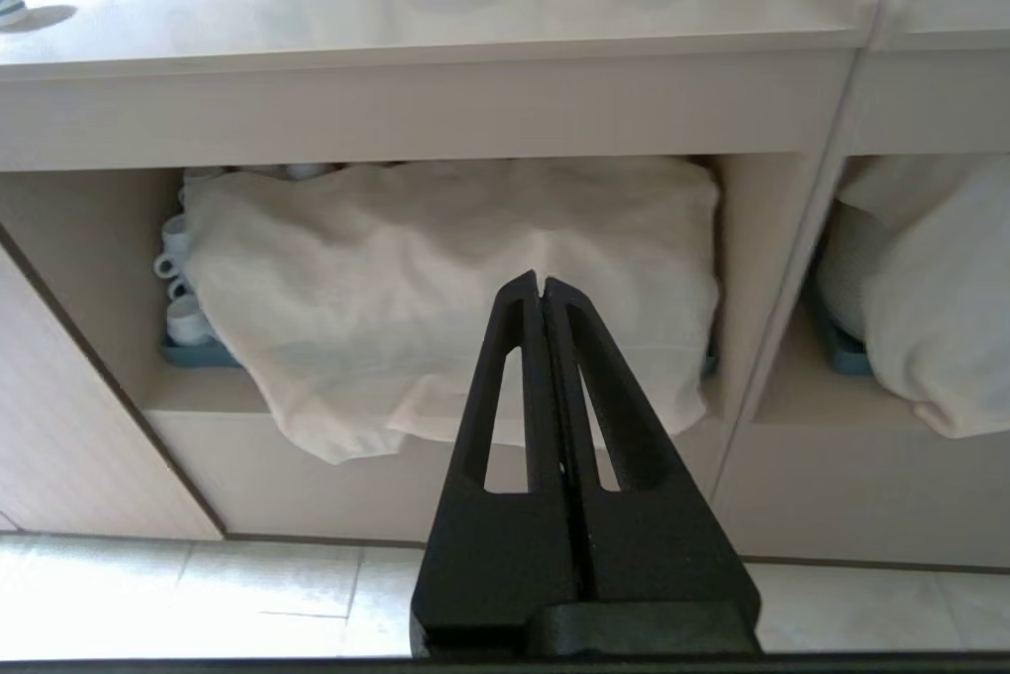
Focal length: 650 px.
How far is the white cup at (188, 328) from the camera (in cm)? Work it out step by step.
Real size ≈ 7.3 cm
Edges: (174, 300), (197, 345)
Apparent size = √((197 − 174)² + (345 − 300)²) = 51 px
Distance from the camera = focal length × real size ÷ apparent size = 650 × 7.3 ÷ 51 = 93.0 cm
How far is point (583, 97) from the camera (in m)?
0.527
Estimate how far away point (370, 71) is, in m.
0.526
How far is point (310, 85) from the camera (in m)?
0.538
